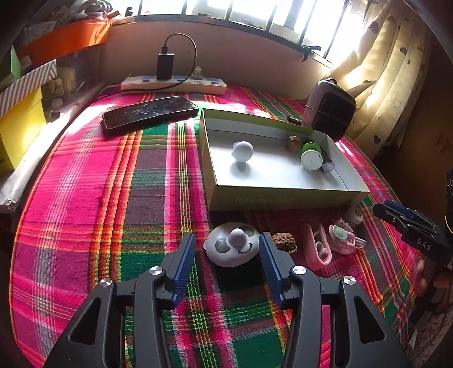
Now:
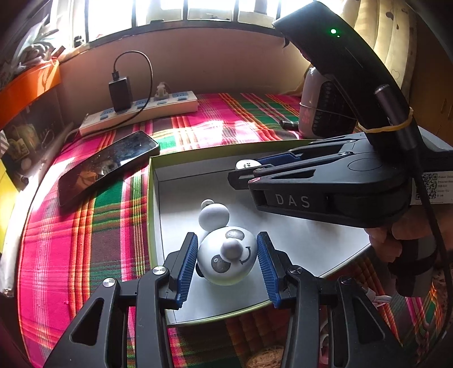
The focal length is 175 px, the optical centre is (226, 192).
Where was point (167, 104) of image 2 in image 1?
[202, 83]
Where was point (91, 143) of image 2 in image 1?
[131, 97]
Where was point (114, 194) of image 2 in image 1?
[161, 130]
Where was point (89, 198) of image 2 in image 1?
[136, 129]
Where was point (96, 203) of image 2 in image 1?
[144, 133]
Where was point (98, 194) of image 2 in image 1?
[145, 128]
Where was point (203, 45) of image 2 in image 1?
[236, 45]
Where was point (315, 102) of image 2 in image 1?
[317, 105]
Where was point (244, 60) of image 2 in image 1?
[266, 65]
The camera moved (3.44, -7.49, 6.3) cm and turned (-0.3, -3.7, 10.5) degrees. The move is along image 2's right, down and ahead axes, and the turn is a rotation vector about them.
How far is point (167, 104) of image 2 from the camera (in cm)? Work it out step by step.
Same point in image 1: (202, 83)
Lens distortion: too large to triangulate
Estimated depth ≈ 28.7 cm
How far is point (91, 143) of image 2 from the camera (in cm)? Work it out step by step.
Same point in image 1: (131, 97)
Lens distortion: too large to triangulate
Estimated depth ≈ 24.3 cm
